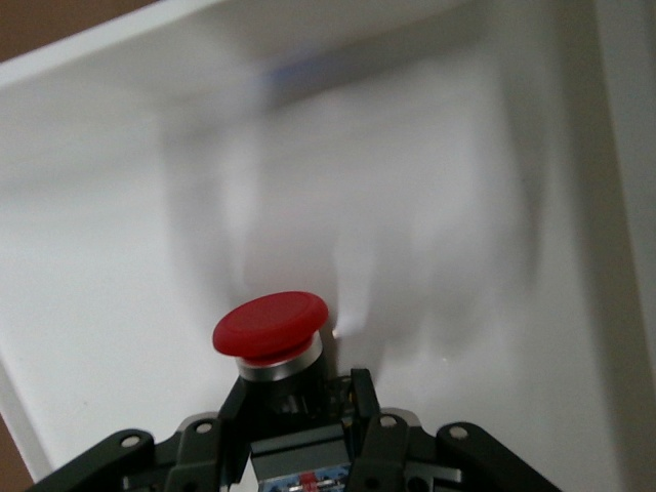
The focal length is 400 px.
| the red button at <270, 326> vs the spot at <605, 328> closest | The red button at <270, 326> |
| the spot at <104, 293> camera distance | 16 cm |
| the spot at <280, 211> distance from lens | 15 cm |
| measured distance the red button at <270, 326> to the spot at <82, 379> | 10 cm |
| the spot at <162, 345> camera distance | 16 cm |
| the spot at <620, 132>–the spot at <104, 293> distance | 20 cm |
